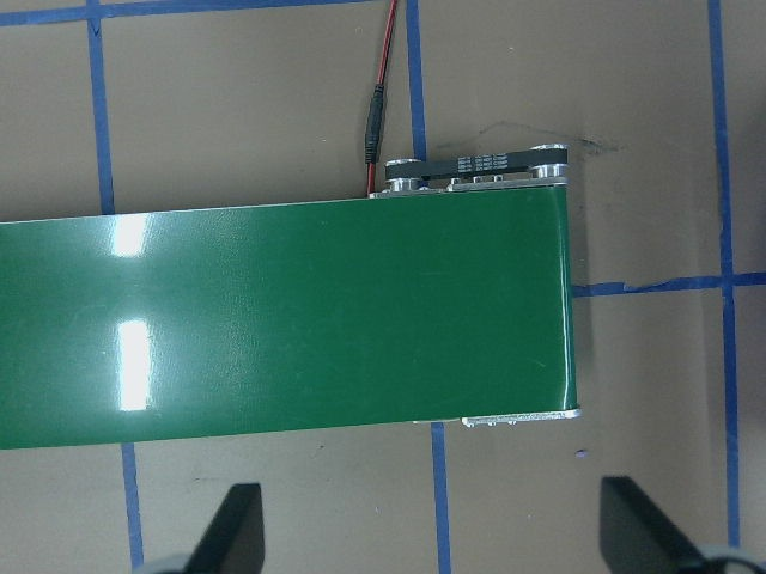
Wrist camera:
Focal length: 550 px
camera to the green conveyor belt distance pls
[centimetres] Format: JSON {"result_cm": 37}
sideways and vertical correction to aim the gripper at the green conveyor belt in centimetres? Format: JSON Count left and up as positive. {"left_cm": 8, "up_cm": 2}
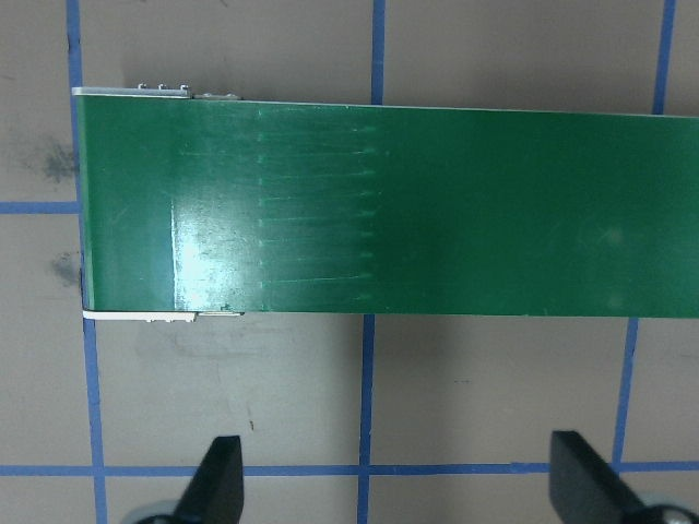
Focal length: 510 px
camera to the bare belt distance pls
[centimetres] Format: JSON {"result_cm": 37}
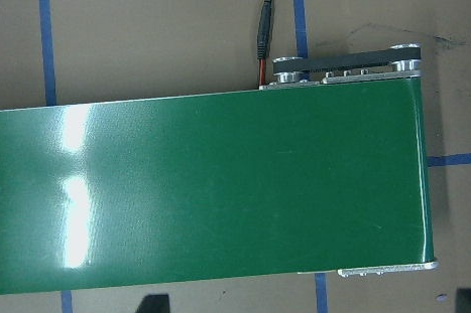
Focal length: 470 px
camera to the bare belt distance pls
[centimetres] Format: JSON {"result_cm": 38}
